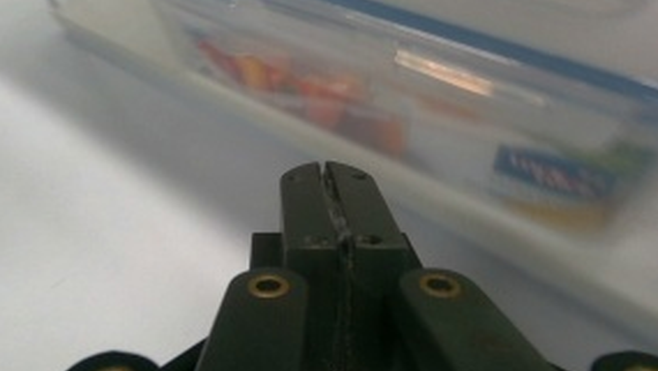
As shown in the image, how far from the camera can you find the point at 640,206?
16.6 centimetres

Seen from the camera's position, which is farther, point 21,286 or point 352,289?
point 21,286

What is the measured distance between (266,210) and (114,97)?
0.105m

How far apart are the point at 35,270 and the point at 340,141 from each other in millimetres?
129

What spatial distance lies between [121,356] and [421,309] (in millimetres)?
39

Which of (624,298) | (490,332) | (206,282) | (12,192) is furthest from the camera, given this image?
(12,192)

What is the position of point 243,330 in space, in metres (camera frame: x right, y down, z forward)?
(-0.011, 0.018, 0.063)

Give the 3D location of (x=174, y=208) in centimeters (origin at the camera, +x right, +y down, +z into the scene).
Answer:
(-6.2, 0.9, 19.6)

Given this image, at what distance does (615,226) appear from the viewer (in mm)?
164

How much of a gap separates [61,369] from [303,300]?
0.137 meters

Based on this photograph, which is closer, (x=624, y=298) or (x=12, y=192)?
(x=624, y=298)

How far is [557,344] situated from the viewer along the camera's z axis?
15.6cm

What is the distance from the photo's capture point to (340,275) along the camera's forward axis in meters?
0.080

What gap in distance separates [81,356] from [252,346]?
0.446 ft

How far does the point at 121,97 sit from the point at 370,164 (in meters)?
0.128

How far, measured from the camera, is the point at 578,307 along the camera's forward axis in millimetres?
161

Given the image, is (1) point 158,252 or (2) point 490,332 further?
(1) point 158,252

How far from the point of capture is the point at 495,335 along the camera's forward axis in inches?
2.56

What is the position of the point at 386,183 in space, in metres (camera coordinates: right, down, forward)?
(0.020, -0.001, 0.186)

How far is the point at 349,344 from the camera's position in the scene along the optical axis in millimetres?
80

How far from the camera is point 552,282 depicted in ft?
0.542

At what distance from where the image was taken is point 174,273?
18.0cm

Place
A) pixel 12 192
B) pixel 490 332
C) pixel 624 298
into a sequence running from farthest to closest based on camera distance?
pixel 12 192 → pixel 624 298 → pixel 490 332
